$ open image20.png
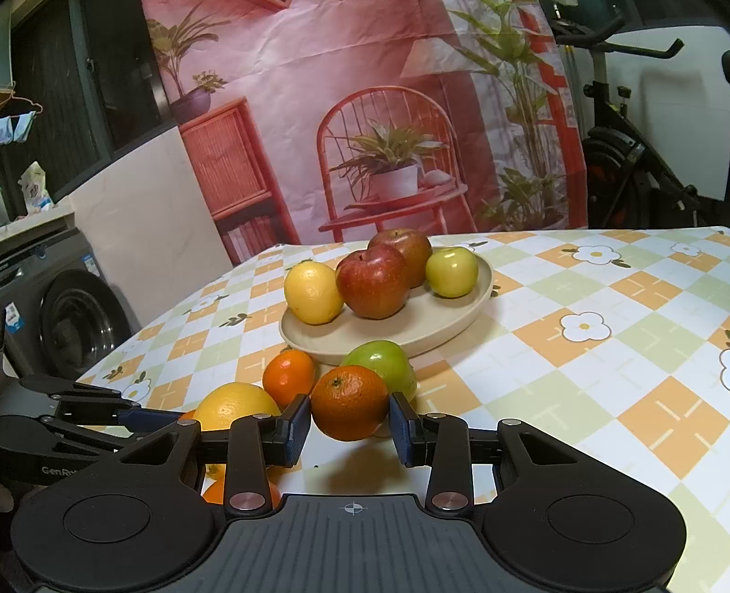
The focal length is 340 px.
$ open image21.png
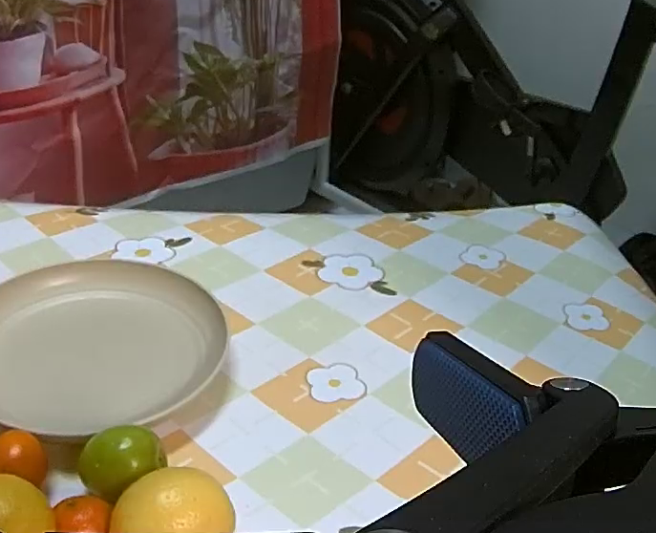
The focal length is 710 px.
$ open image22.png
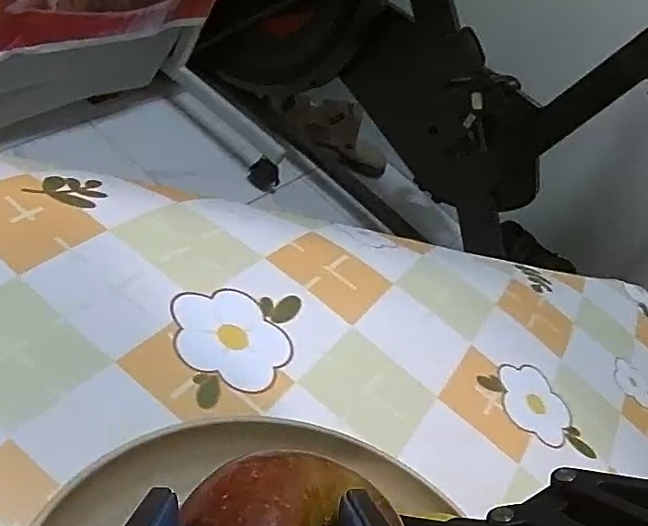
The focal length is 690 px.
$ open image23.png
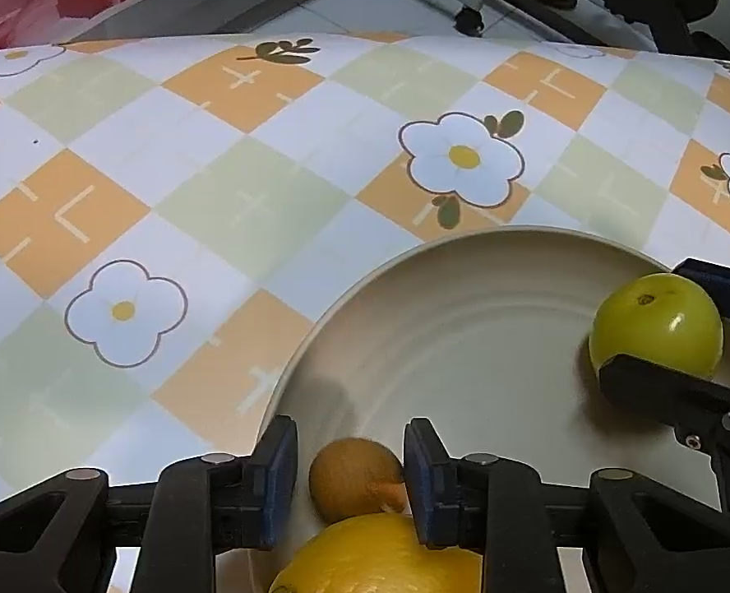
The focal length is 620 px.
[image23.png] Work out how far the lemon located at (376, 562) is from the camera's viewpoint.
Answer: approx. 11.9 centimetres
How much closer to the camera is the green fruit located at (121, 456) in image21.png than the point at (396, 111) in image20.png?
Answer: 50.8 centimetres
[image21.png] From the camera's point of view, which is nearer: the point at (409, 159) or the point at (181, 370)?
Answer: the point at (181, 370)
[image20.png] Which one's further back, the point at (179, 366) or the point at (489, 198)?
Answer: the point at (489, 198)
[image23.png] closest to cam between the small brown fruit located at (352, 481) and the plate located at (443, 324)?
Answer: the small brown fruit
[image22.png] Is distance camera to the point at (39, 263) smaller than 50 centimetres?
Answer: yes
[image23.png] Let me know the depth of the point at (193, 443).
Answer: approx. 18.4 centimetres
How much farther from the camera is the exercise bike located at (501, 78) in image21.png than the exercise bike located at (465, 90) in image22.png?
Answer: 25.9 centimetres
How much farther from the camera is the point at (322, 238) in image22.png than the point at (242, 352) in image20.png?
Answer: 5.4 centimetres
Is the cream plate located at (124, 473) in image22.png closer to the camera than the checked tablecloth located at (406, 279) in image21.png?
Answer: yes
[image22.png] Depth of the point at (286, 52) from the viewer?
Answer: approx. 123.9 centimetres
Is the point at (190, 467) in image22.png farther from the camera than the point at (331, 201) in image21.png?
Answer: no
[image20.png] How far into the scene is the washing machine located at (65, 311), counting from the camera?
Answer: approx. 95.3 centimetres
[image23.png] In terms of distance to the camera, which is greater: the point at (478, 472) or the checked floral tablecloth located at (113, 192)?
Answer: the checked floral tablecloth located at (113, 192)
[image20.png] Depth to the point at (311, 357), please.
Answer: approx. 24.4 centimetres
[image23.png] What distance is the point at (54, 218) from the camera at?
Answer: approx. 21.7 centimetres
